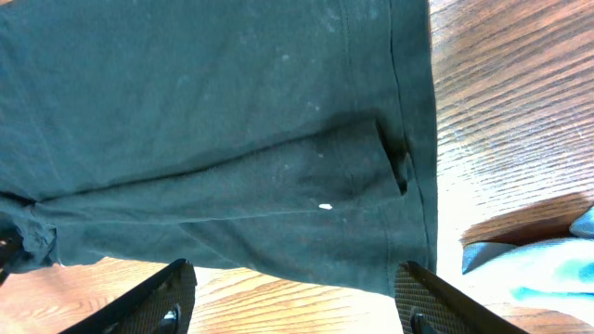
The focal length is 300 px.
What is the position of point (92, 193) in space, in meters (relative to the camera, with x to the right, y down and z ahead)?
(-0.202, 0.028, 0.298)

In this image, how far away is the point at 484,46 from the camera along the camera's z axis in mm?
128

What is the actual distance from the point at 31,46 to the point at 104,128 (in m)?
0.078

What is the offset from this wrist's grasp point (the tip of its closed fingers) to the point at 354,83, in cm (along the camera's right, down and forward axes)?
(3.1, -7.8, 6.0)

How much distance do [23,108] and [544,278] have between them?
16.15 inches

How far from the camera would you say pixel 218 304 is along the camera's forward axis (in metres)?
0.327

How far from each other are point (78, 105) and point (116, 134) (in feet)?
0.129

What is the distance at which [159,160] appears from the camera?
0.794 ft

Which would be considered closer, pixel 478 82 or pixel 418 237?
pixel 478 82

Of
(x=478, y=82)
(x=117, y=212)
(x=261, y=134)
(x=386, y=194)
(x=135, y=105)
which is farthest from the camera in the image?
(x=117, y=212)

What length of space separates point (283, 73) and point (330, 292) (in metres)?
0.179

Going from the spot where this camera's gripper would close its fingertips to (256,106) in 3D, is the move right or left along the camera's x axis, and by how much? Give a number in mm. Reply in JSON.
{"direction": "left", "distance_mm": 23}

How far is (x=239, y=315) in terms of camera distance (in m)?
0.323

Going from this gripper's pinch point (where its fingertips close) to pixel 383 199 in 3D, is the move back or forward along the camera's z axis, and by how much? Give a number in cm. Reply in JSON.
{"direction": "forward", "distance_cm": 7.8}

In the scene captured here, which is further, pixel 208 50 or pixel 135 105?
pixel 135 105

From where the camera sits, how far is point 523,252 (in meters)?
0.149

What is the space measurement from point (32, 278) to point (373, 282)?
0.612 meters

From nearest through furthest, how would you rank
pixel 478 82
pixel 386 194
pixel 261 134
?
1. pixel 478 82
2. pixel 386 194
3. pixel 261 134

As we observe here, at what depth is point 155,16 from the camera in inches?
6.99

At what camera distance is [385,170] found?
0.166 m

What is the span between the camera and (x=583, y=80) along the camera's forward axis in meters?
0.121

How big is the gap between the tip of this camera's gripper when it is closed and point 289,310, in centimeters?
21.3

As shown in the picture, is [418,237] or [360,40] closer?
[360,40]

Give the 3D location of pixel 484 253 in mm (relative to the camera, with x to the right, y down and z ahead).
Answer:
(105, 48, 164)

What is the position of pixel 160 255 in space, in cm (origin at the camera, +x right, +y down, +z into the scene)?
(-13.8, 9.2, 30.7)

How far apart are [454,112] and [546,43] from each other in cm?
4.2

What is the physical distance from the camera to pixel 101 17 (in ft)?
0.631
